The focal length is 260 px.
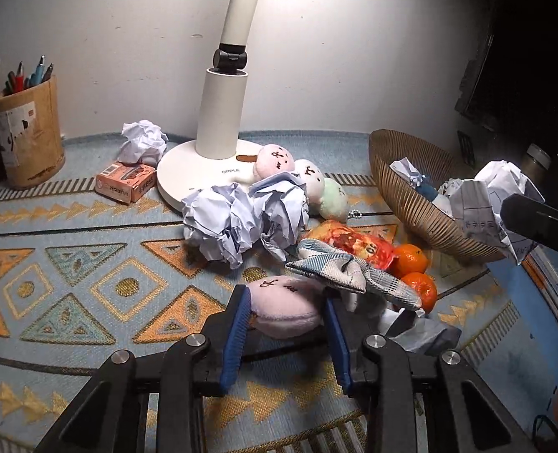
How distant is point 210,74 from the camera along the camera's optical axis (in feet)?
0.73

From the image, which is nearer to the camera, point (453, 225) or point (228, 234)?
point (228, 234)

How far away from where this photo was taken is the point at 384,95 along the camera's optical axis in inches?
14.65

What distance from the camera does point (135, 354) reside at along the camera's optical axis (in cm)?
13.0

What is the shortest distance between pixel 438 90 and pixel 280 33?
1.101ft

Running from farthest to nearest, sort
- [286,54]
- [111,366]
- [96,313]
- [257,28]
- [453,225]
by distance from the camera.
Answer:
1. [286,54]
2. [257,28]
3. [453,225]
4. [96,313]
5. [111,366]

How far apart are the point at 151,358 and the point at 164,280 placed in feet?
0.38

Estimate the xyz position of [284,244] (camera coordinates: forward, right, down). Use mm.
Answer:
(196, 4, 14)

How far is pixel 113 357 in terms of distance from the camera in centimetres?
6.3

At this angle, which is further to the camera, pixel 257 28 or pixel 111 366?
pixel 257 28

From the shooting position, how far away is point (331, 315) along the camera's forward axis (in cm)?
9.5

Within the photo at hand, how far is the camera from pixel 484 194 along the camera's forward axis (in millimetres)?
91

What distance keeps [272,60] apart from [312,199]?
8.04 inches

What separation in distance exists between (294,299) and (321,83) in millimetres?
331

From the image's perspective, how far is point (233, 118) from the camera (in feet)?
0.85

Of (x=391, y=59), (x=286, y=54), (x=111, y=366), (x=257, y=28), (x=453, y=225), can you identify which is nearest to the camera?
(x=111, y=366)

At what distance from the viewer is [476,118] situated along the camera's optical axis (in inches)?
12.38

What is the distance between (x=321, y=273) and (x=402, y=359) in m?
0.06

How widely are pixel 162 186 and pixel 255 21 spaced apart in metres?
0.23

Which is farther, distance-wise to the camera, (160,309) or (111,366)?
(160,309)

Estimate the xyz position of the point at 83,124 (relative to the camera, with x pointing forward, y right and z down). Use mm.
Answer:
(258, -272, -140)

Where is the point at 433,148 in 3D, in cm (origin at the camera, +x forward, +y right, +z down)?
(38.7, 27.6, -14.0)

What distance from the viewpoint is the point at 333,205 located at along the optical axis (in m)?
0.25
